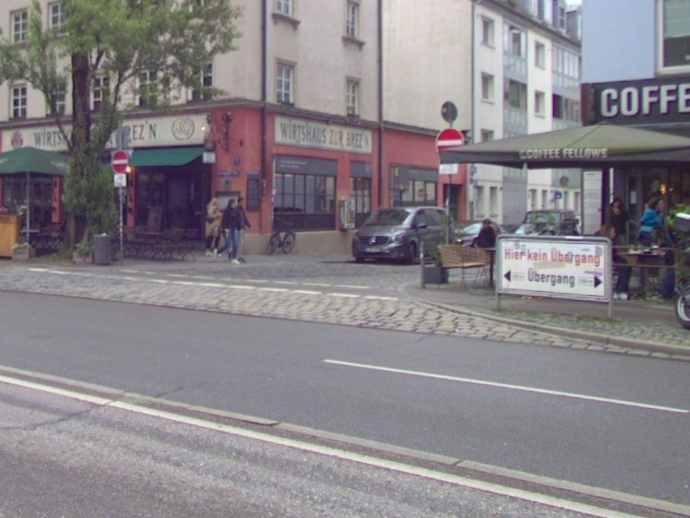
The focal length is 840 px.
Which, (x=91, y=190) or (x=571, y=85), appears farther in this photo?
(x=571, y=85)

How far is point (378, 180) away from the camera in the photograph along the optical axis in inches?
1355

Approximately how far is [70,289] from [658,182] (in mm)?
14775

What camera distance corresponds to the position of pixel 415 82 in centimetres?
4344

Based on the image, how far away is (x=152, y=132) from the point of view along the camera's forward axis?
2813 cm

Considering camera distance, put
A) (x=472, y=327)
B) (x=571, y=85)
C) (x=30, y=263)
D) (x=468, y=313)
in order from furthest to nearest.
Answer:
(x=571, y=85) → (x=30, y=263) → (x=468, y=313) → (x=472, y=327)

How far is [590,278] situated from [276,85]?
1760 cm

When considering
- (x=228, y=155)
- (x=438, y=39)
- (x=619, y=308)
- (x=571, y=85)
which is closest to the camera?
(x=619, y=308)

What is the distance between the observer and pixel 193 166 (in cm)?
2726

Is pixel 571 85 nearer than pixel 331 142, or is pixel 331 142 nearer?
pixel 331 142

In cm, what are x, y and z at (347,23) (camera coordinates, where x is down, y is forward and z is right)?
(-868, 3236, 13)

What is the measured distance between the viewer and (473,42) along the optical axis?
140 feet

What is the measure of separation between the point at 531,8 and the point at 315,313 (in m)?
43.1

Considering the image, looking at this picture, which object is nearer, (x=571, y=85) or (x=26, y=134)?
(x=26, y=134)

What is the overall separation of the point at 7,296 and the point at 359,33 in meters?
21.9

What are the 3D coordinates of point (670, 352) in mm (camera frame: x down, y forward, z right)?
(915, 10091, 3326)

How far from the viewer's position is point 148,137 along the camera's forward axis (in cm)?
2819

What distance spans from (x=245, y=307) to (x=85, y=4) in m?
9.13

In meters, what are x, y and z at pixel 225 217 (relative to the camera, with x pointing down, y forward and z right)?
(-1.11, 23.53, -3.30)

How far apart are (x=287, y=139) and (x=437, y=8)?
1761 cm

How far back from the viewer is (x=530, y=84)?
50.3 metres

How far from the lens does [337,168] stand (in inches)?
1240

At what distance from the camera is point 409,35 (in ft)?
143
